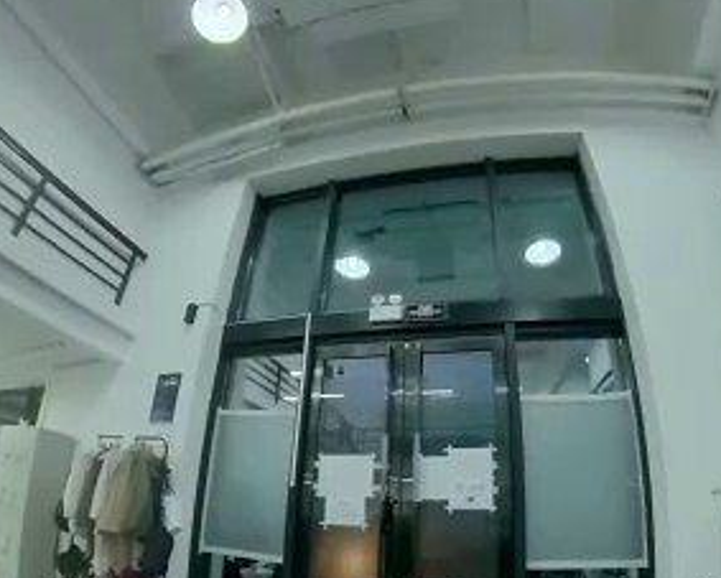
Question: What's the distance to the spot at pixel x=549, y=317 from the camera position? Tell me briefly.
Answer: Close to 2.67 meters.

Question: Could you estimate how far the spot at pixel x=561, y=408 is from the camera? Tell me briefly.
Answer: 2.37 meters, roughly.

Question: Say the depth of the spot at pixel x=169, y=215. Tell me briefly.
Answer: The camera is 4.36 meters from the spot at pixel x=169, y=215.

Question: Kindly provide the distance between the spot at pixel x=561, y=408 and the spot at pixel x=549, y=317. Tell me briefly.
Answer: approx 0.70 meters

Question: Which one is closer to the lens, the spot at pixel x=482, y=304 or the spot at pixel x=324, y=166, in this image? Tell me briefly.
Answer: It's the spot at pixel x=482, y=304.

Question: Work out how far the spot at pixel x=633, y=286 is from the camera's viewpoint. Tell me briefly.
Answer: I'd say 2.39 meters.

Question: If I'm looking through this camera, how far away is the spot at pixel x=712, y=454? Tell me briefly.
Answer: Somewhere near 1.64 meters.

